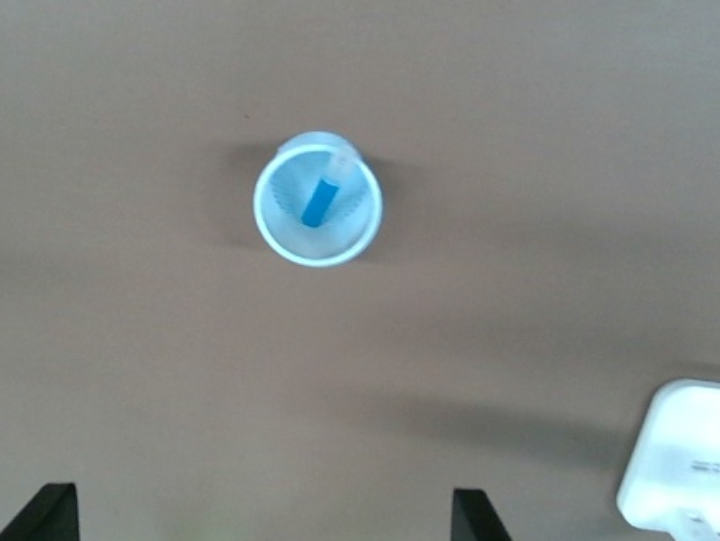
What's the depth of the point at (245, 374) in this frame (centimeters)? Estimated at 60.7 centimeters.
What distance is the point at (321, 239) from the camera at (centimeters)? It's about 51.9 centimeters away.
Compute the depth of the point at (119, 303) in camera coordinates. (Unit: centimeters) Estimated at 57.5 centimeters.
